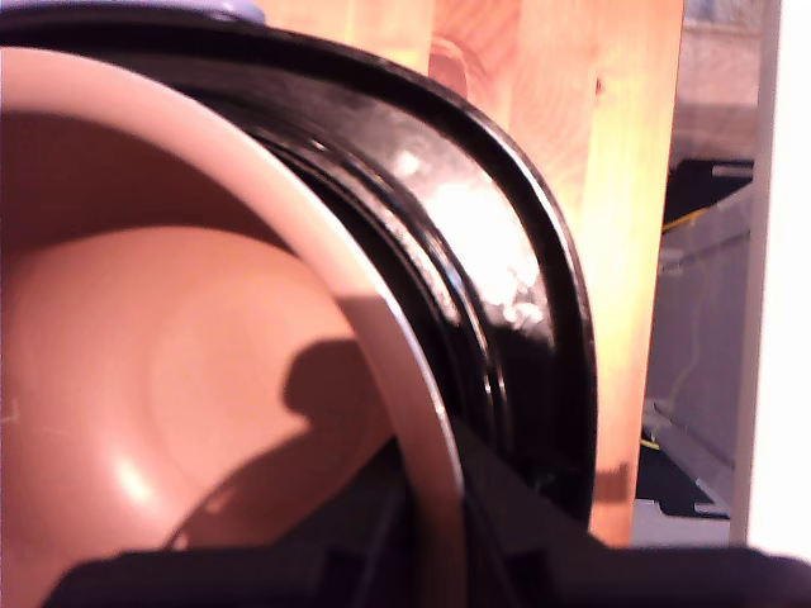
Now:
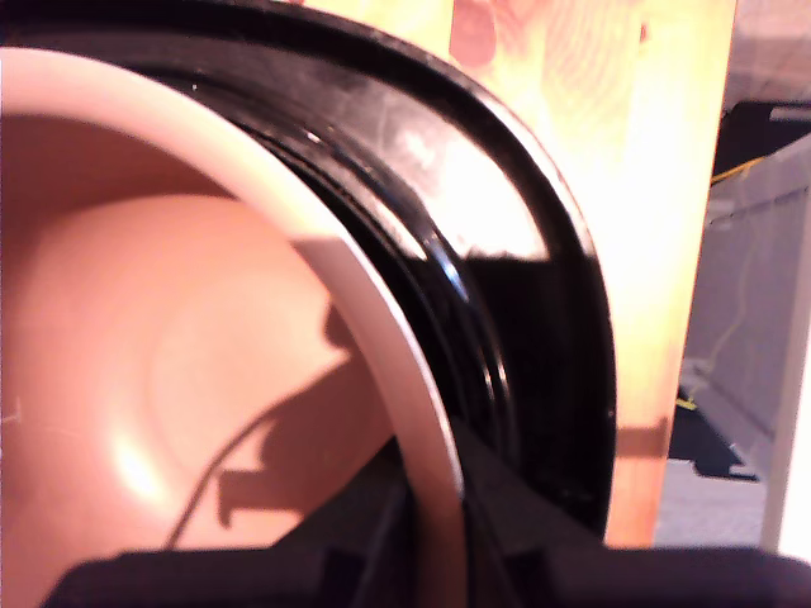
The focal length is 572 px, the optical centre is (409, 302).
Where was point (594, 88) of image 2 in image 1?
[557, 133]
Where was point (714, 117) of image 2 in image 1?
[663, 163]
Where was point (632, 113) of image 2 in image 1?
[591, 156]
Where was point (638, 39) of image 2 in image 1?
[594, 92]
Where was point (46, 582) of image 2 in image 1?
[43, 583]
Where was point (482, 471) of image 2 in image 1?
on the gripper
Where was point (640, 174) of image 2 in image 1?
[600, 210]
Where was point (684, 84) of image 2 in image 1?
[636, 131]
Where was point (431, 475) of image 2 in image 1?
moved
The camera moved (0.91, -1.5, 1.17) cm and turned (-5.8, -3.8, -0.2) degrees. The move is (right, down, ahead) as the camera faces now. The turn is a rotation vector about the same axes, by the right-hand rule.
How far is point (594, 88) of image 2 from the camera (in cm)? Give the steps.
Match in image 1: (557, 133)
Lens distortion: small
Corrected for the turn = (557, 133) rotated by (5.8, 3.8, 0.2) degrees = (605, 64)
Disparity in y = 64 - 88 = -24 px
Pixels from centre = 64 - 302 = -238 px
Depth = (focal length × move down - pixels from centre × move ahead) / disparity = (572 × (-1.5) - (-238) × 1.17) / (-24) = (-858 - (-278.46)) / (-24) = -579.54 / (-24) = 24.1 cm
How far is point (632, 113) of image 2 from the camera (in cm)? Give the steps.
Match in image 1: (591, 156)
Lens distortion: small
Corrected for the turn = (591, 156) rotated by (5.8, 3.8, 0.2) degrees = (641, 89)
Disparity in y = 89 - 113 = -24 px
Pixels from centre = 89 - 302 = -213 px
Depth = (focal length × move down - pixels from centre × move ahead) / disparity = (572 × (-1.5) - (-213) × 1.17) / (-24) = (-858 - (-249.21)) / (-24) = -608.79 / (-24) = 25.4 cm
